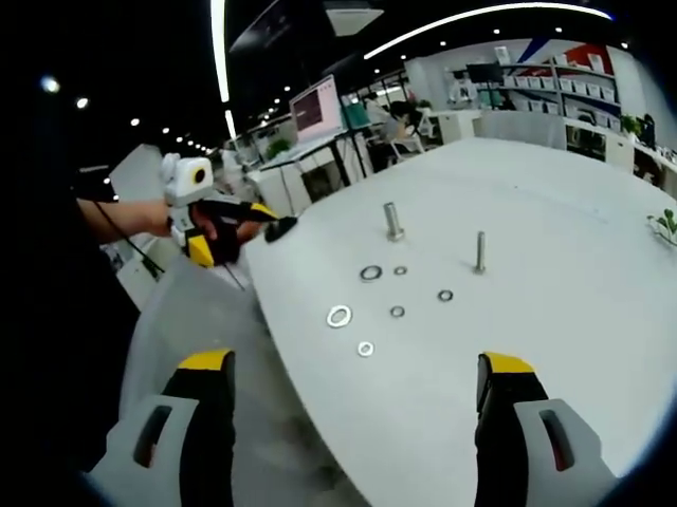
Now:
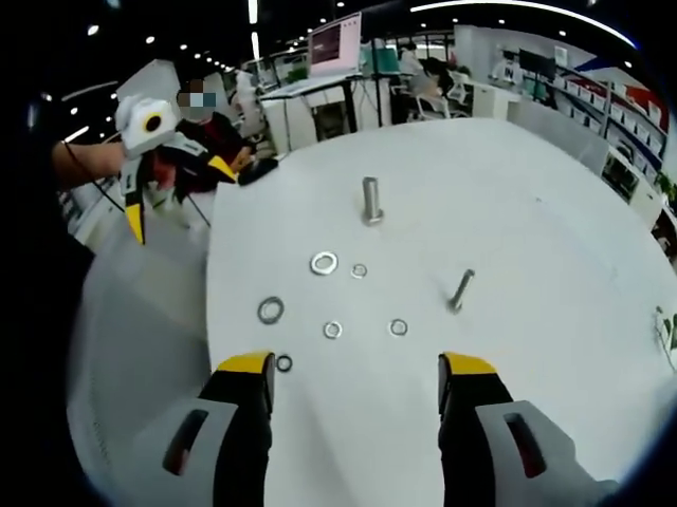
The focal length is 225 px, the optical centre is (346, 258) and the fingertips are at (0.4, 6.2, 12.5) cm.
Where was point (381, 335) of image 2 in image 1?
[434, 305]
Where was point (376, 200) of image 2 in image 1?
[396, 219]
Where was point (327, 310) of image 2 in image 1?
[385, 302]
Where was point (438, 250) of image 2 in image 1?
[454, 241]
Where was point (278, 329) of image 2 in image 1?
[350, 326]
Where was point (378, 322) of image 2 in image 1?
[428, 297]
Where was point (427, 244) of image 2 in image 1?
[444, 240]
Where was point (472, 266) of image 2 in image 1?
[482, 230]
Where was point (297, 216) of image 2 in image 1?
[334, 249]
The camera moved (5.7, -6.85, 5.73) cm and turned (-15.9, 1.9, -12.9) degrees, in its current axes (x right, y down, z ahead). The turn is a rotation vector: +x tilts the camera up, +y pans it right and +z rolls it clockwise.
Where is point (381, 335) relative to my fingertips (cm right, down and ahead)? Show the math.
Match in image 1: (434, 305)
Lens distortion: small
Corrected for the turn = (434, 305) rotated by (15.9, -1.9, 12.9) degrees = (418, 259)
Disparity in y = 259 - 335 = -76 px
Pixels from centre = 259 - 258 = 1 px
Depth = (focal length * move down - pixels from centre * move ahead) / disparity = (225 * (-6.85) - 1 * 5.73) / (-76) = (-1541.25 - 5.73) / (-76) = -1546.98 / (-76) = 20.4 cm
Right of the camera ~ 3.3 cm
Down from the camera ~ 7.4 cm
Offset = (right, down, depth) - fingertips = (3.3, 7.4, 20.4) - (0.4, 6.2, 12.5) = (2.9, 1.2, 7.9) cm
If I closed now, would that point be between the fingertips? no
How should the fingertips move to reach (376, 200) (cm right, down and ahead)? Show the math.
Match in image 1: (396, 219)
Lens distortion: small
Corrected for the turn = (396, 219) rotated by (15.9, -1.9, 12.9) degrees = (408, 164)
Disparity in y = 164 - 200 = -36 px
Pixels from centre = 164 - 258 = -94 px
Depth = (focal length * move down - pixels from centre * move ahead) / disparity = (225 * (-6.85) - (-94) * 5.73) / (-36) = (-1541.25 - (-538.62)) / (-36) = -1002.63 / (-36) = 27.9 cm
Right of the camera ~ 3.8 cm
Down from the camera ~ -7.4 cm
Offset = (right, down, depth) - fingertips = (3.8, -7.4, 27.9) - (0.4, 6.2, 12.5) = (3.4, -13.6, 15.4) cm
If I closed now, would that point be between the fingertips? no
